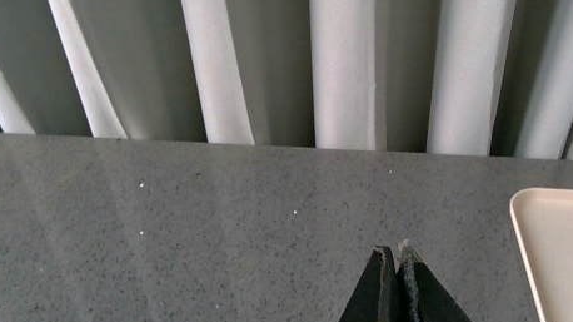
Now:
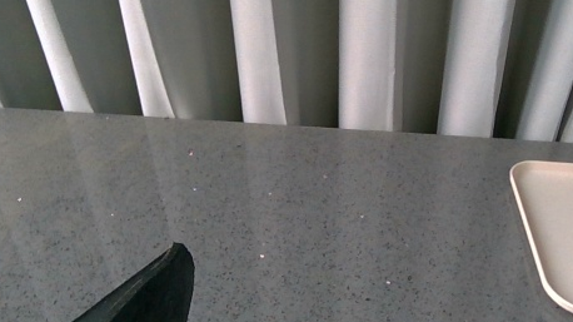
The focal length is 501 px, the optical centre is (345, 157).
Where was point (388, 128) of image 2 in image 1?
[370, 147]
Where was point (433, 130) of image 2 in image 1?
[422, 148]
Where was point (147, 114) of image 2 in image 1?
[96, 135]
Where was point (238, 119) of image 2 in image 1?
[200, 138]
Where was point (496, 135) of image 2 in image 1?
[493, 153]
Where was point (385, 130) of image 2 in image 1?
[367, 150]
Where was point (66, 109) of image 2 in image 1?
[5, 130]
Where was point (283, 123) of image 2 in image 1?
[250, 143]
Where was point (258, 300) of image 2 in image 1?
out of view
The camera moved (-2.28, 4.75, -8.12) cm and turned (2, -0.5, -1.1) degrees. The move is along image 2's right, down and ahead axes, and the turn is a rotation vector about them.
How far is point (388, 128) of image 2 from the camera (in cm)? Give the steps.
Same point in image 1: (370, 147)
Lens distortion: small
Corrected for the turn = (370, 147) rotated by (-2, 0.5, 1.1) degrees = (374, 165)
Shift in y = 165 − 128 = 37 px
Pixels from centre = 165 − 157 = 8 px
Depth = (focal length × move down − pixels from centre × move ahead) ÷ shift = (501 × 4.75 − 8 × (-8.12)) ÷ 37 = (2379.75 − (-64.96)) ÷ 37 = 2444.71 ÷ 37 = 66.1 cm
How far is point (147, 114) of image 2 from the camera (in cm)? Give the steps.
Same point in image 1: (96, 135)
Lens distortion: small
Corrected for the turn = (96, 135) rotated by (-2, 0.5, 1.1) degrees = (102, 148)
Shift in x = 102 − 147 = -45 px
Pixels from centre = 102 − 345 = -243 px
Depth = (focal length × move right − pixels from centre × move ahead) ÷ shift = (501 × (-2.28) − (-243) × (-8.12)) ÷ (-45) = (-1142.28 − 1973.16) ÷ (-45) = -3115.44 ÷ (-45) = 69.2 cm
